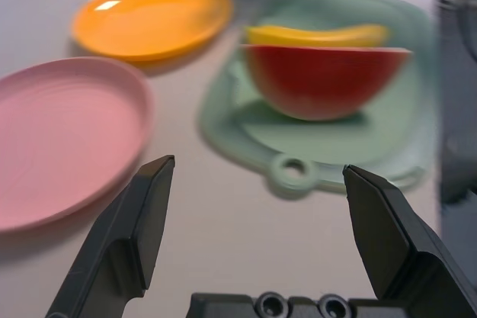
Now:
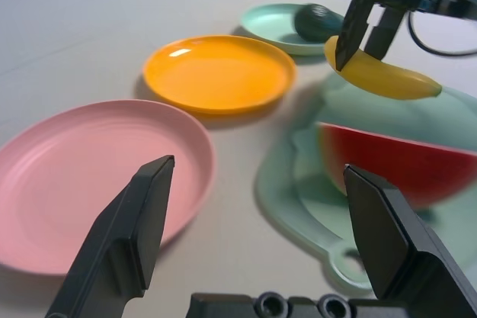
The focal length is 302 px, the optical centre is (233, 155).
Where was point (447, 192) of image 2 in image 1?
[372, 91]
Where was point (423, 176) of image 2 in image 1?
[347, 79]
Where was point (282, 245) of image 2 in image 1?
[226, 168]
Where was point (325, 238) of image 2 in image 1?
[266, 154]
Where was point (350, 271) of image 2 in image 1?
[290, 178]
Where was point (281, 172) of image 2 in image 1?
[222, 103]
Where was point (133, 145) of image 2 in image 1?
[74, 104]
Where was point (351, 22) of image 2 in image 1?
out of view
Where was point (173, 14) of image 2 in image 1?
out of view
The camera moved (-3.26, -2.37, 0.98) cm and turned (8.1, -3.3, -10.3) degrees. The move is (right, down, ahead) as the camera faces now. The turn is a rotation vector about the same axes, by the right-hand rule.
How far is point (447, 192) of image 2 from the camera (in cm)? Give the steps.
Same point in image 1: (372, 91)
Lens distortion: small
Without the rotation = (372, 91) rotated by (-8.1, 3.3, 10.3) degrees = (397, 161)
Disparity in x = 397 - 447 = -50 px
Pixels from centre = 397 - 233 = 164 px
Depth = (focal length * move right - pixels from centre * move ahead) / disparity = (302 * (-3.26) - 164 * 0.98) / (-50) = (-984.52 - 160.72) / (-50) = -1145.24 / (-50) = 22.9 cm
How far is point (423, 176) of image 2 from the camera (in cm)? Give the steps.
Same point in image 1: (347, 79)
Lens distortion: small
Without the rotation = (347, 79) rotated by (-8.1, 3.3, 10.3) degrees = (373, 145)
Disparity in x = 373 - 423 = -50 px
Pixels from centre = 373 - 233 = 140 px
Depth = (focal length * move right - pixels from centre * move ahead) / disparity = (302 * (-3.26) - 140 * 0.98) / (-50) = (-984.52 - 137.2) / (-50) = -1121.72 / (-50) = 22.4 cm
